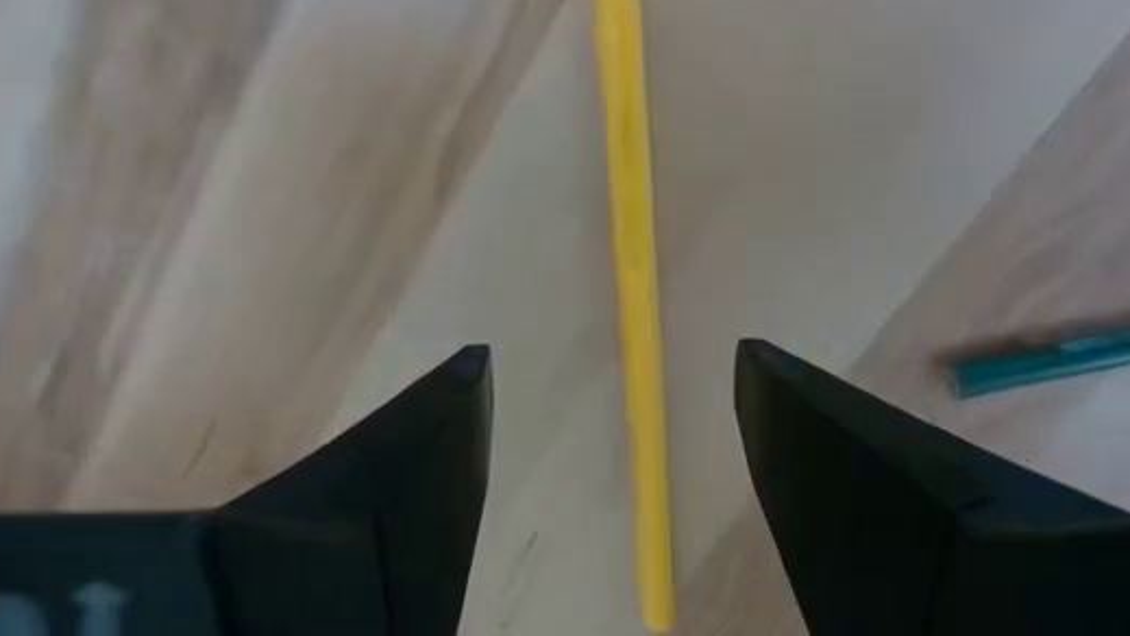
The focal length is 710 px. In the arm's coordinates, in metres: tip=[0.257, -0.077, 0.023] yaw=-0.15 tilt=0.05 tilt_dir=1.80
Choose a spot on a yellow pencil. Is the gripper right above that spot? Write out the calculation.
Yellow pencil: pixel (656, 560)
Going straight down, the gripper lands at: (598, 287)
Gap right in the image ≈ 0.015 m
Gap up in the image ≈ -0.066 m
Image right, in the arm's axes = (cos(yaw), sin(yaw)) = (cos(-0.15), sin(-0.15)) = (0.989, -0.149)
Image up, in the arm's axes = (-sin(yaw), cos(yaw)) = (0.149, 0.989)
Move = gap right × image right + gap up × image up = 0.015 × (0.989, -0.149) + (-0.066) × (0.149, 0.989) = (0.005, -0.068) m
Target = tip + move = (0.257, -0.077) + (0.005, -0.068) = (0.262, -0.145) m
Distance to move = √(0.005² + (-0.068)²) = 0.068 m
Lined up (within 0.02 m)? 0.068 ≥ 0.02, so no
